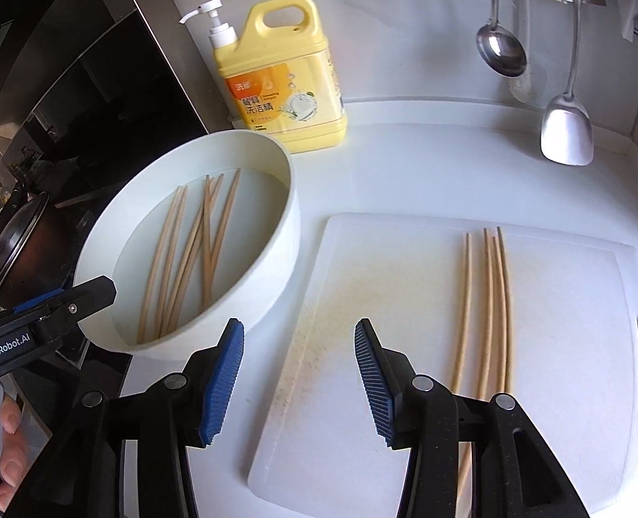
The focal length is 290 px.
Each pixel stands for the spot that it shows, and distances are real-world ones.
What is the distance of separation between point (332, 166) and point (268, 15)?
22.7cm

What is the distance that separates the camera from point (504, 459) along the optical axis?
0.04 m

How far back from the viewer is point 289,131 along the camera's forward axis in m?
0.36

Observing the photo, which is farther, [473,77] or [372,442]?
[473,77]

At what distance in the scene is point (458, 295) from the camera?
8.59 inches

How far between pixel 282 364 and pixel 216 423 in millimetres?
164

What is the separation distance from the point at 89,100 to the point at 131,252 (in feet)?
1.01

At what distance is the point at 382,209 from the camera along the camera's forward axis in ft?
0.99

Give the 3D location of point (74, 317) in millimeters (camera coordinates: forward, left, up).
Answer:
(109, 129, -31)

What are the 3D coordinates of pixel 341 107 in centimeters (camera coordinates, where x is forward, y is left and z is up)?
(34.1, -3.2, 19.9)

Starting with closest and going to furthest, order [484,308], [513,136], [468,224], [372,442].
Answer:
[372,442], [484,308], [468,224], [513,136]

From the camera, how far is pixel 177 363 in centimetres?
25.4

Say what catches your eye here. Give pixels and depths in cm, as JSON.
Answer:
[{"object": "white cutting board", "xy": [336, 379], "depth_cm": 20.6}, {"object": "yellow detergent jug", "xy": [288, 86], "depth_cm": 30.2}, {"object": "tabletop", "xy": [438, 167], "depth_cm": 32.1}]

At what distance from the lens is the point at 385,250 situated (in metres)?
0.26

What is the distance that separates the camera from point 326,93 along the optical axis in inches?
12.36

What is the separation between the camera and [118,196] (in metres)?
0.32

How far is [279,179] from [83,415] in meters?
0.31

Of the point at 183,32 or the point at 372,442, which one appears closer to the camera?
the point at 372,442
